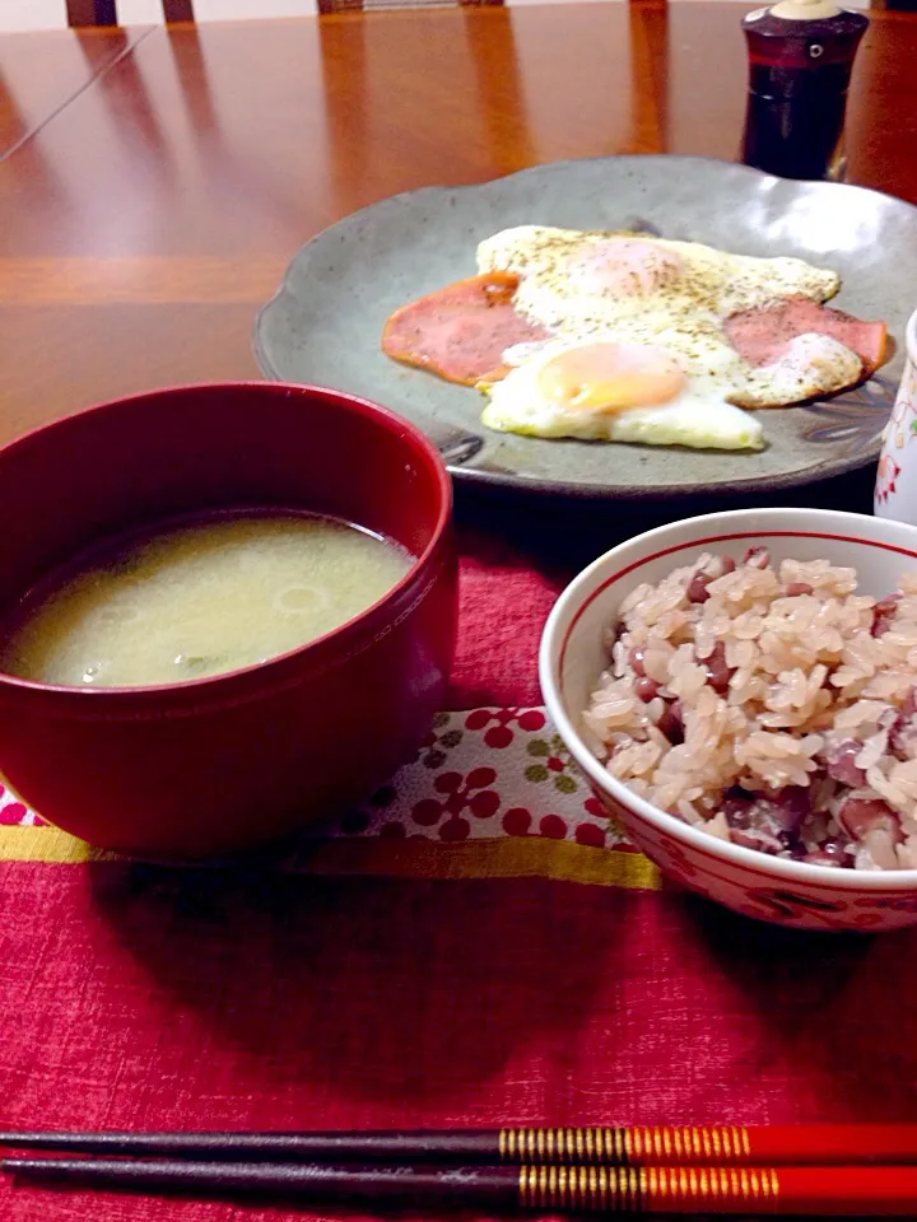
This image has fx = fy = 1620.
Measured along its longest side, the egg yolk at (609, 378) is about 47 millimeters.
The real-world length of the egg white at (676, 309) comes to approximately 140 millimeters.
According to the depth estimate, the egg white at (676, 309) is 567 millimeters from the camera.
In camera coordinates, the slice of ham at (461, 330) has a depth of 552 millimeters.
